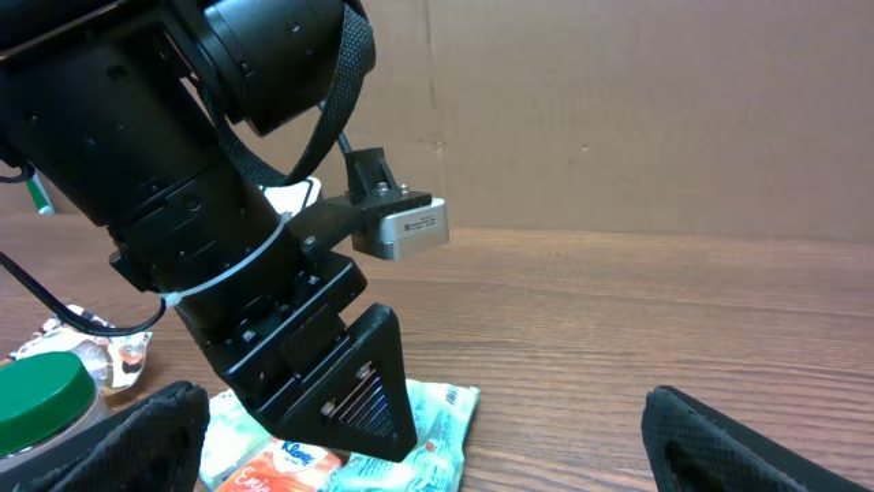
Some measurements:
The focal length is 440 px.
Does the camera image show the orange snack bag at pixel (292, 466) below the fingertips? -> yes
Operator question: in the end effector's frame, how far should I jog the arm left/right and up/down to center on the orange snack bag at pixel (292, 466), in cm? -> left by 8.6; down by 16.3
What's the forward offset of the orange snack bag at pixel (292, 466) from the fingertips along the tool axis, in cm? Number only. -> 11.5
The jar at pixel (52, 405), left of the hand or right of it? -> left
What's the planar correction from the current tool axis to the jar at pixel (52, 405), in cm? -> left by 22.4; down by 12.2
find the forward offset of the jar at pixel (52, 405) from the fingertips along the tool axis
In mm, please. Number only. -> 122
